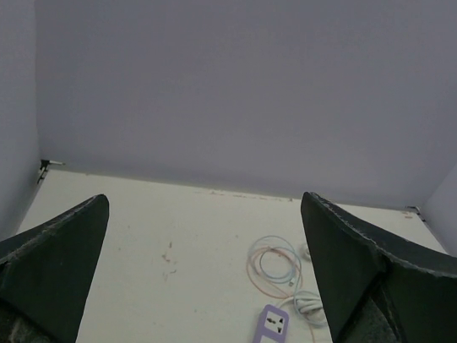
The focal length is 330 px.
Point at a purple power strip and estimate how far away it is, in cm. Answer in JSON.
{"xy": [272, 328], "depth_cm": 58.8}
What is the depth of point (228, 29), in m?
0.699
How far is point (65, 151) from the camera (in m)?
0.830
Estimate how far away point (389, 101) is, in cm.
84.8
